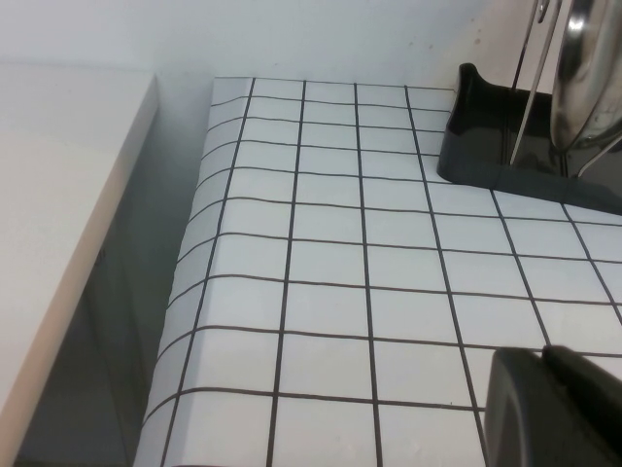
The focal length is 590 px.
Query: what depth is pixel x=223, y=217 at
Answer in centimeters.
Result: 41.7
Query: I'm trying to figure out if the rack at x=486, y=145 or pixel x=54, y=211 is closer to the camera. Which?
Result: pixel x=54, y=211
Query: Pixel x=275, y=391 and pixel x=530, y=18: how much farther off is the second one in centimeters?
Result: 24.2
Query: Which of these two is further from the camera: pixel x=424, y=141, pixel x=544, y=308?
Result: pixel x=424, y=141
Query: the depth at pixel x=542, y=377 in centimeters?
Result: 9.6
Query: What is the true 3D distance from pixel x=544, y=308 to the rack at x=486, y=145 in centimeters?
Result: 20.6
